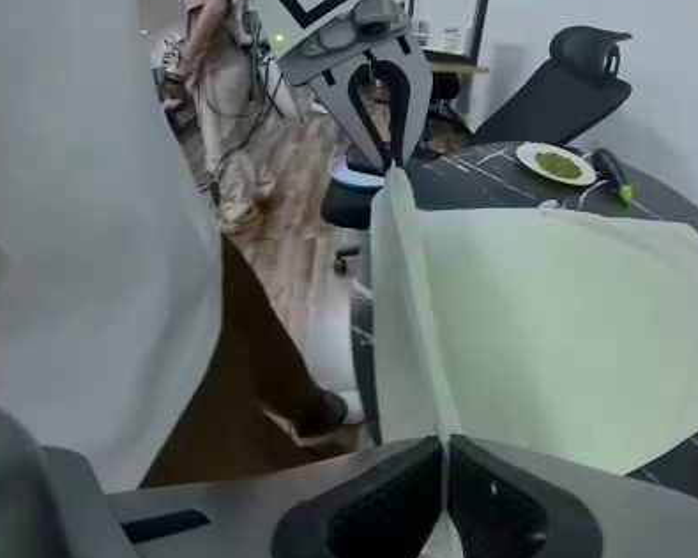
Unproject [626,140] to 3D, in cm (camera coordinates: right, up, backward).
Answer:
(87.0, 52.5, -53.4)

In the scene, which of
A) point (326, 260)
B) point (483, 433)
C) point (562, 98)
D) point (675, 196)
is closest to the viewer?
point (483, 433)

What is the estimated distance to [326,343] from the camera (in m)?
1.014

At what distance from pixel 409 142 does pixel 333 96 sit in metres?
0.073

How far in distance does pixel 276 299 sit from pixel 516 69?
178.2cm

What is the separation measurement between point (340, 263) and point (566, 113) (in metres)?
0.981

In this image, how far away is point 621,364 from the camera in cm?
14.3

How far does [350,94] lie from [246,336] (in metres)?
0.322

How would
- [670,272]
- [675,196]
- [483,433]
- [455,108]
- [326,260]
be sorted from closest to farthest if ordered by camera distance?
[483,433] → [670,272] → [675,196] → [326,260] → [455,108]

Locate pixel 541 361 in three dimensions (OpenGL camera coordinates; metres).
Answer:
(0.151, -0.066, -0.169)

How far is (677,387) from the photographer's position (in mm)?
109

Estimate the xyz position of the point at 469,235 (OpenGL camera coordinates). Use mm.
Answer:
(128, 50, -270)

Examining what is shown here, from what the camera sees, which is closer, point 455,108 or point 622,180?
point 622,180

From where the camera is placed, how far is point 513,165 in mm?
379

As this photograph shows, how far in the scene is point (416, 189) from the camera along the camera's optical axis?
0.358 metres

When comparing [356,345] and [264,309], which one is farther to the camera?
[264,309]

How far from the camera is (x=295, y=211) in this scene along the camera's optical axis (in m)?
1.586

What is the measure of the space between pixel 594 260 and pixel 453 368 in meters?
0.222

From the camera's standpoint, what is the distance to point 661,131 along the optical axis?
391mm

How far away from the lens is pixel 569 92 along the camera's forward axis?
0.493 m

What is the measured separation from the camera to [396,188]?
0.234 metres

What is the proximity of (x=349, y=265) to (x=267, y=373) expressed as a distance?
2.664 ft

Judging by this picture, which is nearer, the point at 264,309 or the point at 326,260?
the point at 264,309
